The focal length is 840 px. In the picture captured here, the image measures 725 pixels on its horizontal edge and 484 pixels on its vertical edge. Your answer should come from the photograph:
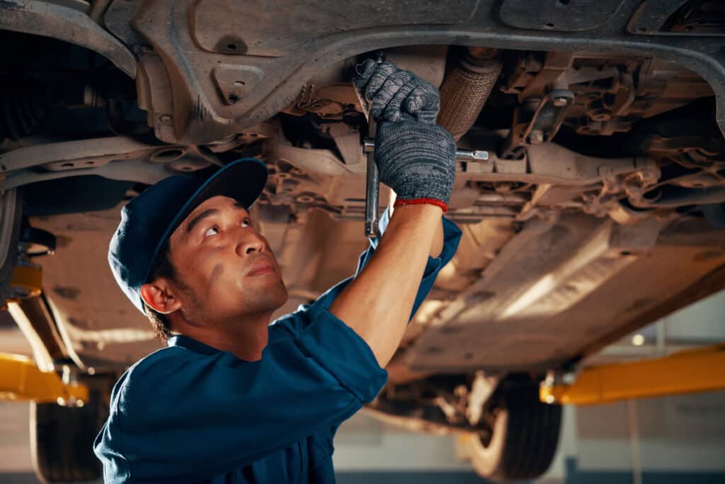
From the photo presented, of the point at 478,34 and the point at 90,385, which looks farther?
the point at 90,385

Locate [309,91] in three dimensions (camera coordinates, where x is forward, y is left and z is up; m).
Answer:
(2.01, 0.13, 0.36)

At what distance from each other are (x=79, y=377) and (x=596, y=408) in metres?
8.20

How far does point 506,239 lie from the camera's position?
3338 mm

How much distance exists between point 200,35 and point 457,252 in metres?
1.94

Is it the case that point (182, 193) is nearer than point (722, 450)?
Yes

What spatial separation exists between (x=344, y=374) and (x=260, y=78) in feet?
2.73

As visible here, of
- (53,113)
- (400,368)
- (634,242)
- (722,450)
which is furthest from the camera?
(722,450)

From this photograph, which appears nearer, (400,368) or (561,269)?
(561,269)

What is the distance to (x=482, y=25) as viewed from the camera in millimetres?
1814

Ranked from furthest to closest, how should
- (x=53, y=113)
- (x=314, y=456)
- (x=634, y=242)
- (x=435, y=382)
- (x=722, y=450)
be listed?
(x=722, y=450)
(x=435, y=382)
(x=634, y=242)
(x=53, y=113)
(x=314, y=456)

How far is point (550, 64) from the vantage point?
198 centimetres

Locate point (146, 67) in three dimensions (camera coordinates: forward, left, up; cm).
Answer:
(187, 48, 39)

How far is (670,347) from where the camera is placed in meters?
10.1

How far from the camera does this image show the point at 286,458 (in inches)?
65.2

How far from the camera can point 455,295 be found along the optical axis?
3867mm

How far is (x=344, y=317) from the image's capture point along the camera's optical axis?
141cm

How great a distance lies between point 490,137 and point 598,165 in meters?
0.38

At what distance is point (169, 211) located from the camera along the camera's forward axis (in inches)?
74.4

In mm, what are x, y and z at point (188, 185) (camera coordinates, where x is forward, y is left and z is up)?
(1962, 408, 133)

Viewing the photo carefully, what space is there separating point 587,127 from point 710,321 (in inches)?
345

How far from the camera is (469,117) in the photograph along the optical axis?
2127 millimetres

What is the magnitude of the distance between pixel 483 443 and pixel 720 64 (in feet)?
14.9
